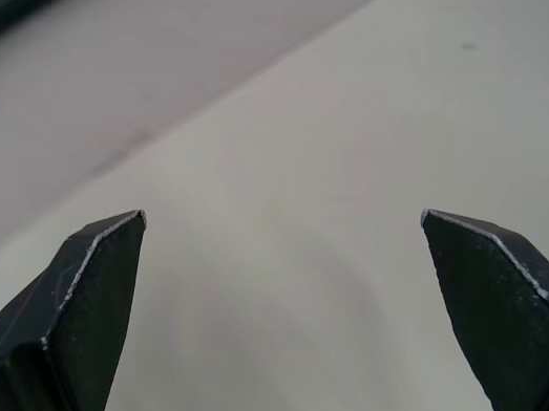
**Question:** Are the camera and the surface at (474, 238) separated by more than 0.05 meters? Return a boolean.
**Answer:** True

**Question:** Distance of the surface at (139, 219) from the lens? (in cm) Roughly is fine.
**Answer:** Approximately 9 centimeters.

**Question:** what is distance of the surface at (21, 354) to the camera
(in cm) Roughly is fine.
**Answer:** The depth is 6 centimeters.

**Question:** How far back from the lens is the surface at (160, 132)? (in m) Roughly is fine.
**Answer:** About 0.20 meters.

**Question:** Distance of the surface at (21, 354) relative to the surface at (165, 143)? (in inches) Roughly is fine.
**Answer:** Just about 6 inches.

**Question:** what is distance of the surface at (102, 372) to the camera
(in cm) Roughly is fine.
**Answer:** About 7 centimeters.

